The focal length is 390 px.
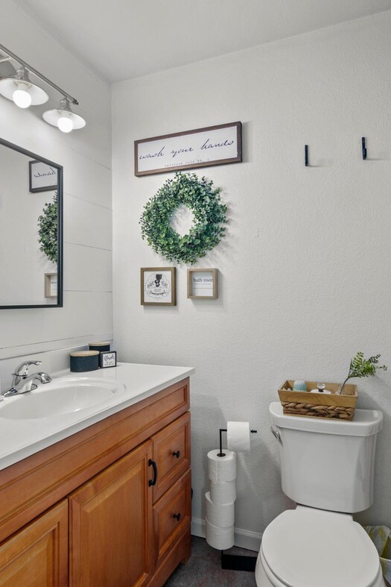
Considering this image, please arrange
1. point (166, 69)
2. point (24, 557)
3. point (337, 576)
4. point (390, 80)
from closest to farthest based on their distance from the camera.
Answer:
point (24, 557)
point (337, 576)
point (390, 80)
point (166, 69)

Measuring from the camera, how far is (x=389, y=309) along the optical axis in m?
1.77

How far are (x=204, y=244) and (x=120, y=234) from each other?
54 centimetres

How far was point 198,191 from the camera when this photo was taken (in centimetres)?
206

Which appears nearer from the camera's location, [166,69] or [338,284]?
[338,284]

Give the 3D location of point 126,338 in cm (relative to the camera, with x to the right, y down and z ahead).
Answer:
(-40, 26, 225)

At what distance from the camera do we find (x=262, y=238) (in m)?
1.99

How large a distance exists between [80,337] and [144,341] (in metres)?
0.36

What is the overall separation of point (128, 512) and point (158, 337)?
0.99 meters

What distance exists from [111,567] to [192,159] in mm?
1853

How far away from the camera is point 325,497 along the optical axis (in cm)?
159

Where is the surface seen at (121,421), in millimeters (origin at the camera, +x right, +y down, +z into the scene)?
(-256, 442, 1322)

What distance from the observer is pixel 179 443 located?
177 centimetres

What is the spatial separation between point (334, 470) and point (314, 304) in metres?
0.74

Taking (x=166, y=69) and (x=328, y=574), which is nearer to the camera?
(x=328, y=574)

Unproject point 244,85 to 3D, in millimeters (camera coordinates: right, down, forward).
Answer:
(246, -1045, 2053)

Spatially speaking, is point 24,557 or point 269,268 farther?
point 269,268

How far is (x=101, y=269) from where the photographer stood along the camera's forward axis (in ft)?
7.20

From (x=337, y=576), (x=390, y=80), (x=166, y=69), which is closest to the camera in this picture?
(x=337, y=576)

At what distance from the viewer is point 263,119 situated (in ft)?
6.60

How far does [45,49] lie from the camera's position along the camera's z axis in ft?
6.07

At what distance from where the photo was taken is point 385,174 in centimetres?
180

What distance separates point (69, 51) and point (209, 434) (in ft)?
6.80
